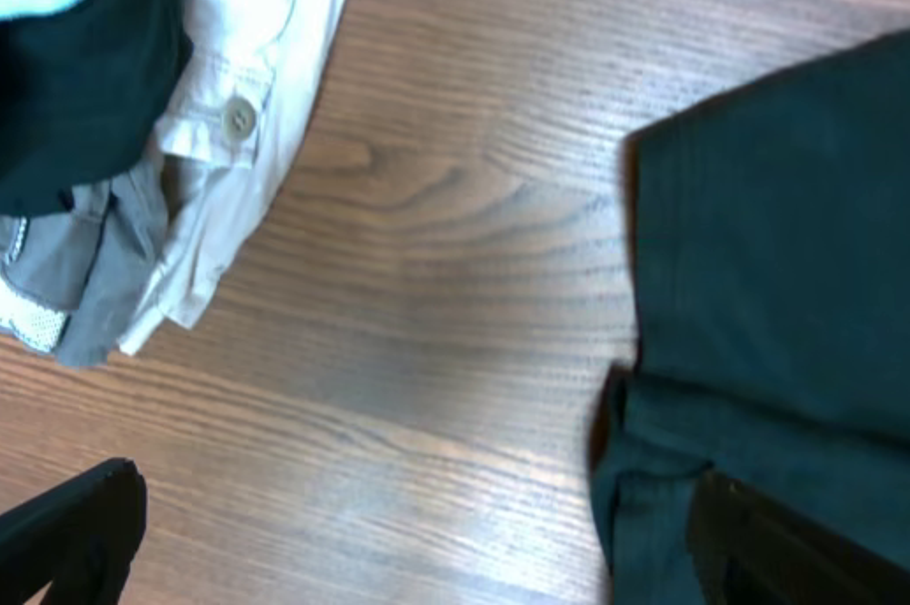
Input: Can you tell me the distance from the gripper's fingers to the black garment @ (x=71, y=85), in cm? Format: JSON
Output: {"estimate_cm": 14.7}
